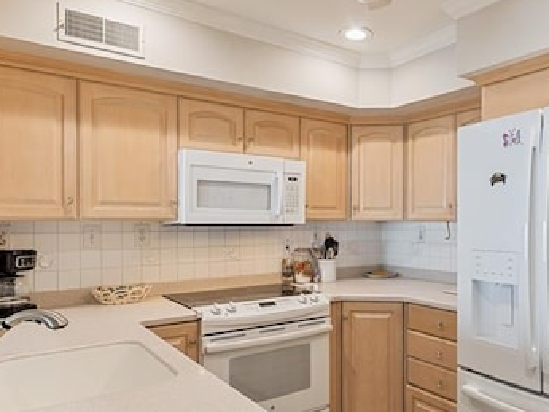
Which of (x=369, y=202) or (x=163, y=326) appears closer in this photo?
(x=163, y=326)

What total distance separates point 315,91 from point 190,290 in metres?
1.49

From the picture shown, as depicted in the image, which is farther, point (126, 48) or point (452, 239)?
point (452, 239)

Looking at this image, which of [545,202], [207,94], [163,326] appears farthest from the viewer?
[207,94]

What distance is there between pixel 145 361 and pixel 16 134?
53.3 inches

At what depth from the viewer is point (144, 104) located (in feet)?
9.10

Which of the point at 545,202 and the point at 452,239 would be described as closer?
the point at 545,202

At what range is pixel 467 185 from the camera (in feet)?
6.37

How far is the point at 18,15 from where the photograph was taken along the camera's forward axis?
90.7 inches

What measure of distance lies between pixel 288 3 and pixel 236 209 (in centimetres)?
118

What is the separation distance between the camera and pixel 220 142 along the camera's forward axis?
299 cm

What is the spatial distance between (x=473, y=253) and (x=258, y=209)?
4.75 ft

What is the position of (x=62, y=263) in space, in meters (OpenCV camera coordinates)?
(-1.11, 0.31, 2.82)

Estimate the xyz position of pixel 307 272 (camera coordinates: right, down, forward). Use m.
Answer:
(0.25, 0.47, 3.34)

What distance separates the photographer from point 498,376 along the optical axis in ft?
5.84

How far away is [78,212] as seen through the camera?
2.61m

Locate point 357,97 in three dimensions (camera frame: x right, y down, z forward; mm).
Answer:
(576, -737, 3212)

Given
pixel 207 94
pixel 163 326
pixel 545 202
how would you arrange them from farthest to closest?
pixel 207 94, pixel 163 326, pixel 545 202

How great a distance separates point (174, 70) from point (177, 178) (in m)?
0.59

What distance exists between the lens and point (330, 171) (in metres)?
3.37

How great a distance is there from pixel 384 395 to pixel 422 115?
1.86 meters

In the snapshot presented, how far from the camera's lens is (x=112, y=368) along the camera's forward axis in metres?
1.91

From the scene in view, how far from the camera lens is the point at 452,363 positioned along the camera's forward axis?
8.08 ft
